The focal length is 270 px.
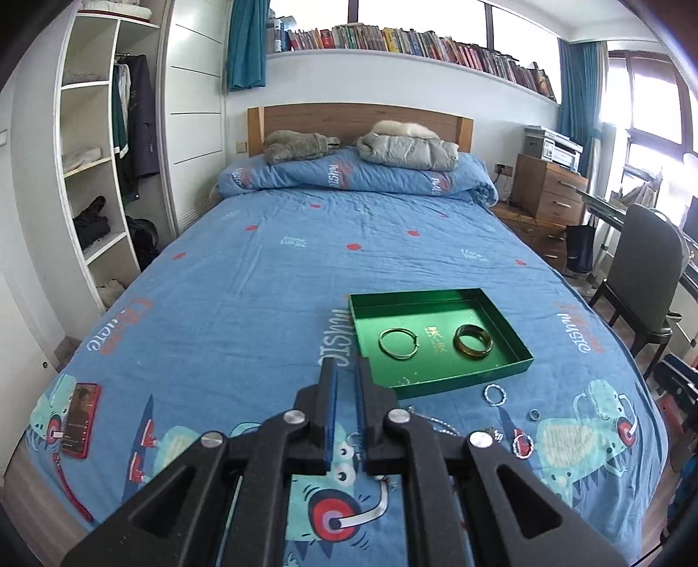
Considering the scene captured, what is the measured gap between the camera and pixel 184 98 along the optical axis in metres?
1.009

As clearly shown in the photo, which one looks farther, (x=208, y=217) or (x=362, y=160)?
(x=362, y=160)

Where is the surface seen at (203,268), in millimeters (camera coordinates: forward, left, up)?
(656, 385, 69)

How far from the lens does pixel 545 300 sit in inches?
22.70

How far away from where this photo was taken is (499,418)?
320 mm

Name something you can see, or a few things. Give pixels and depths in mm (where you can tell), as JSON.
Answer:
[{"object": "small ring", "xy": [533, 415]}, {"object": "dark green bangle", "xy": [473, 343]}, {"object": "red phone", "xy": [81, 419]}, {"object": "thin gold bangle", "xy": [398, 343]}, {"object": "twisted silver ring", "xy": [494, 395]}, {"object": "green tray", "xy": [515, 340], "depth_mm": 423}]

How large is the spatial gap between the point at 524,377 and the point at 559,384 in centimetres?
8.7

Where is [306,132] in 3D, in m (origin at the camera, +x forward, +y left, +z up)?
(1.560, 0.260, 1.085)

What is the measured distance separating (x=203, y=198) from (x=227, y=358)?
1.488m

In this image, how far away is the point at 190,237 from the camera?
0.848 m

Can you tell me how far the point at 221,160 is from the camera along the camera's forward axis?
1.637 m

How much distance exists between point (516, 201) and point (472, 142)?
0.568 m

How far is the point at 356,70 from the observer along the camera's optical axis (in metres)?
1.335

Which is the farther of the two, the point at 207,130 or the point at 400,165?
the point at 207,130

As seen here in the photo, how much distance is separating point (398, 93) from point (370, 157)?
714 mm

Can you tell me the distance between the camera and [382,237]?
83.2 cm

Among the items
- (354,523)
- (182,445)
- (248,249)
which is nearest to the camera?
(354,523)

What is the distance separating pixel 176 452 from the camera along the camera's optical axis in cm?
26.8
